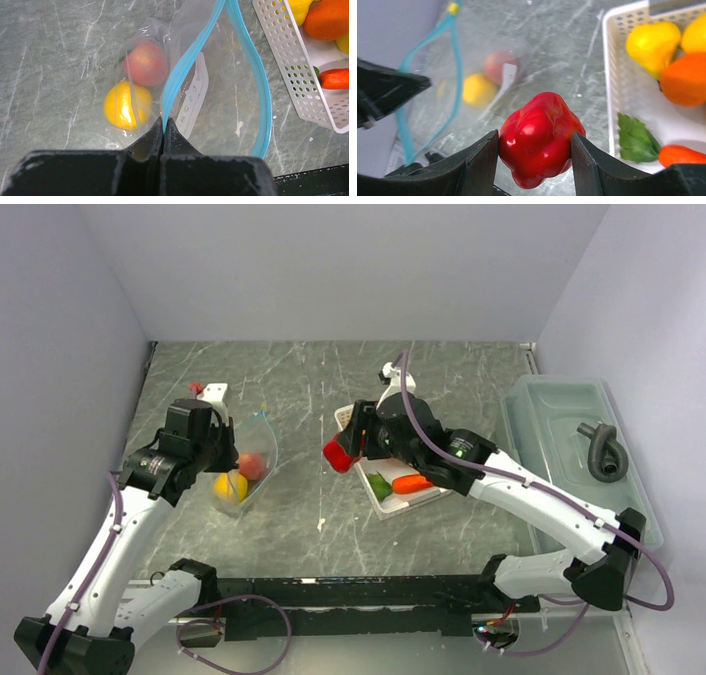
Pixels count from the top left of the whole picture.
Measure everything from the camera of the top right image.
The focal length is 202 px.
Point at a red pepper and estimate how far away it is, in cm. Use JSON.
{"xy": [541, 137], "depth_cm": 12.7}
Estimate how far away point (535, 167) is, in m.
0.133
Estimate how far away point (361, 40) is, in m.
0.503
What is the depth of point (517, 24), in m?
0.483
